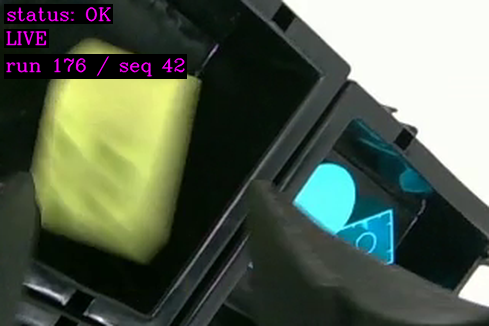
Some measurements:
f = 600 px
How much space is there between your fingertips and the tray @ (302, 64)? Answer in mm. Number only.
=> 85
